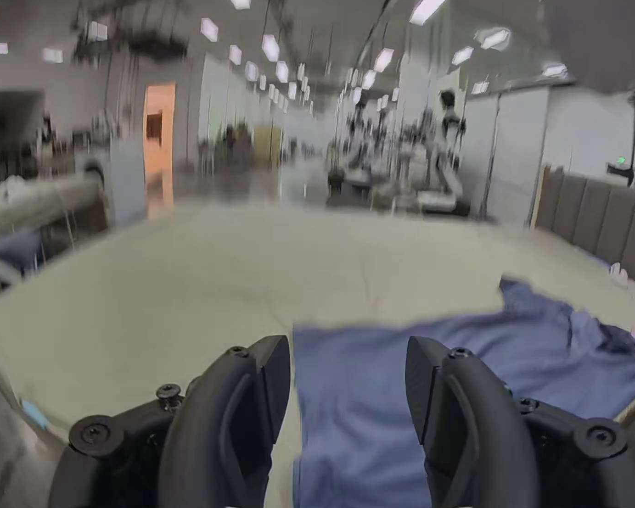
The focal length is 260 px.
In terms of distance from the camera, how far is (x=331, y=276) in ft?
1.985

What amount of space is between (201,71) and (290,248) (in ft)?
24.883

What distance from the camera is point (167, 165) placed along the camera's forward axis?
6.557 metres

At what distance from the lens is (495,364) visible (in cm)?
31.9

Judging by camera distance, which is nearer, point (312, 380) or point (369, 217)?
point (312, 380)

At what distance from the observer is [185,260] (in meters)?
0.630

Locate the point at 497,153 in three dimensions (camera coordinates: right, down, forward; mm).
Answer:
(2456, -1354, 2807)

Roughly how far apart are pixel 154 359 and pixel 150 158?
825.7 centimetres

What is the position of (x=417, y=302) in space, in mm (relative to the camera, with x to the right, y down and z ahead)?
(204, 103, 508)

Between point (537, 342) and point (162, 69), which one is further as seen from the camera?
point (162, 69)

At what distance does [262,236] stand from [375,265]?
1.250 ft

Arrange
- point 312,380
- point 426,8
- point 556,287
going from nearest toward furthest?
point 312,380 → point 556,287 → point 426,8

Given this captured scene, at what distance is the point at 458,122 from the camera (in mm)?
2167

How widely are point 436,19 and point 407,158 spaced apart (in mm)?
4336

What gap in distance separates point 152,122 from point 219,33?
3.487 meters

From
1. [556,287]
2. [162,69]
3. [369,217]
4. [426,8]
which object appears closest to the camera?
[556,287]

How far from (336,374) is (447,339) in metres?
0.201

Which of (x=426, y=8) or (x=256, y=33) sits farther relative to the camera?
(x=256, y=33)

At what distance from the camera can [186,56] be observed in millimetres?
5348

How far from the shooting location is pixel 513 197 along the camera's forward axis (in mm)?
2557

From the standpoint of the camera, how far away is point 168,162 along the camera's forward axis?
6523mm

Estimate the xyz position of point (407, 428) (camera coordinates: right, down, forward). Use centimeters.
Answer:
(9.5, 20.3, 24.5)

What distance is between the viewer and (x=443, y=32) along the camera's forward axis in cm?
427.8
